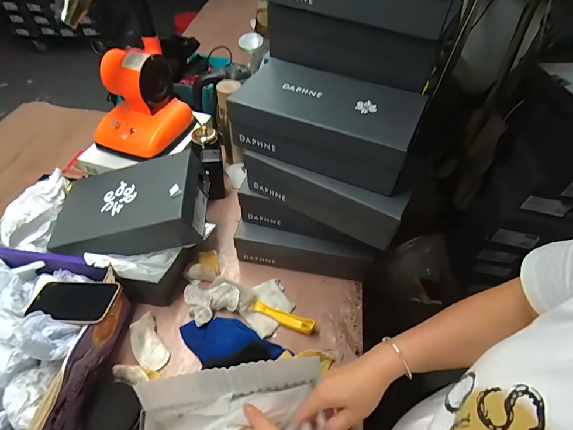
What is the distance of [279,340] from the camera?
0.68 meters

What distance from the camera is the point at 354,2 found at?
0.53 meters

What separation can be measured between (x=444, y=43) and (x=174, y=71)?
79.5cm

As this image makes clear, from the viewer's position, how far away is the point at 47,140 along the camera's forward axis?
1069mm

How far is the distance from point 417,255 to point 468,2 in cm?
76.0

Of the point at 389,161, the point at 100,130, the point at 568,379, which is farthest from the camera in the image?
the point at 100,130

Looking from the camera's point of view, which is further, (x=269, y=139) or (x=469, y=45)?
(x=469, y=45)

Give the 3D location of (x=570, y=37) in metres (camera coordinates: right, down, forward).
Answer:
(0.719, -0.450, 0.861)

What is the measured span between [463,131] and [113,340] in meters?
1.04

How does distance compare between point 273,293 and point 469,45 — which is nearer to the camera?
point 273,293

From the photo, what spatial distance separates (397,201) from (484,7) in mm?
629

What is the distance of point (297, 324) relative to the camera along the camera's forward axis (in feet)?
2.25

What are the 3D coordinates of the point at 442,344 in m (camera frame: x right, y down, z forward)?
(0.188, 0.157, 0.411)

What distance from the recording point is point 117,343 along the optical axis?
0.65 meters

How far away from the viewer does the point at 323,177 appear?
57.8cm

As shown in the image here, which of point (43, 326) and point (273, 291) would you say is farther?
point (273, 291)

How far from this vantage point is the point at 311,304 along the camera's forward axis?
0.72 metres

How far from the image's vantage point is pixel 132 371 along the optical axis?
1.959ft

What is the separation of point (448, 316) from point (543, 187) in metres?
0.55

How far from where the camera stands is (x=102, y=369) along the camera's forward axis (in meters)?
0.60

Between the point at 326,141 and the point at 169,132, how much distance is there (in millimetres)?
593

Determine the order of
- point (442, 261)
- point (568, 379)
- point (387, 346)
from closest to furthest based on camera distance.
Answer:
point (568, 379), point (387, 346), point (442, 261)

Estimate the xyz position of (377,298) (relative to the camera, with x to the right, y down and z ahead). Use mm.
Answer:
(275, 252, 1031)
